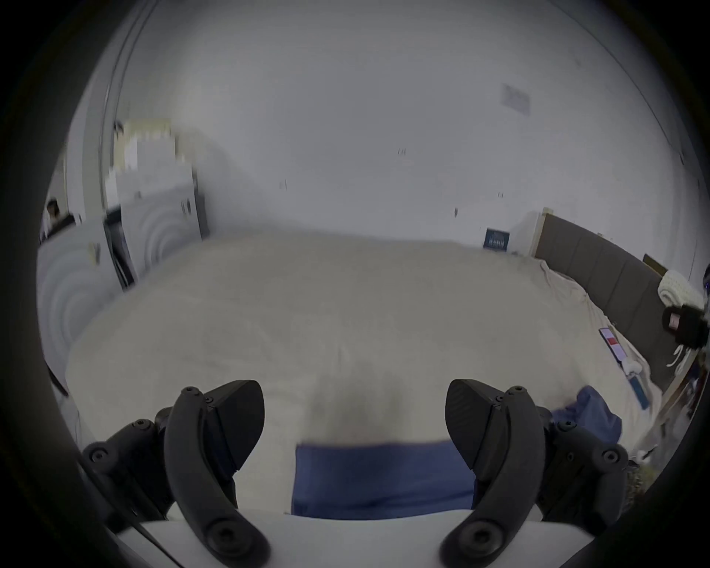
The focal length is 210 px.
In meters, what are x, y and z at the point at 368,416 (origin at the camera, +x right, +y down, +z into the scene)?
(0.019, 0.202, 0.281)

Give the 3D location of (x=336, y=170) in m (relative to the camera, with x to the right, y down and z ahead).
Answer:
(-0.101, -0.603, 1.002)

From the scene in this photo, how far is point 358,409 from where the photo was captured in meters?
0.293

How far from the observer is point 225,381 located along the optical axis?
304mm

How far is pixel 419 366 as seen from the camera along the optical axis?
0.367 m

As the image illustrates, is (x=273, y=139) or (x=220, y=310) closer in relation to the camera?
(x=220, y=310)

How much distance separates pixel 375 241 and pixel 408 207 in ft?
0.926

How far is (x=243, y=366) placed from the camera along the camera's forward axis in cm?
34.0

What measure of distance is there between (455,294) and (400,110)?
3.112 feet

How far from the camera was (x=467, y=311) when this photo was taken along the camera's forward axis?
518 millimetres

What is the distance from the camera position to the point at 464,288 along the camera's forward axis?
0.624 m

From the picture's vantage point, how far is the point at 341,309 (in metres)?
0.510

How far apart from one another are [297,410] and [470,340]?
0.387 metres

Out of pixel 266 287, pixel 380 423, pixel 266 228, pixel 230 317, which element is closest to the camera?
pixel 380 423

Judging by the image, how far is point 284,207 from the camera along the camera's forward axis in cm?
112.0

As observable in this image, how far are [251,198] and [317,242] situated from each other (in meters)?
0.581

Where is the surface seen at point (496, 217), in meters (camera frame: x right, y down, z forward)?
(0.831, -0.397, 1.021)

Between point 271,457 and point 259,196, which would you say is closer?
point 271,457

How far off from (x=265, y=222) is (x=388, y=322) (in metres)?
1.047

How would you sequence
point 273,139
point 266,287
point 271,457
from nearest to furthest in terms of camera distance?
point 271,457, point 266,287, point 273,139

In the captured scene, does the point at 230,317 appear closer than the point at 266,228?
Yes

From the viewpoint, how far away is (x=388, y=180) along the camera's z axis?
1.005 metres

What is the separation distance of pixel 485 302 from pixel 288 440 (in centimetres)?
61.1
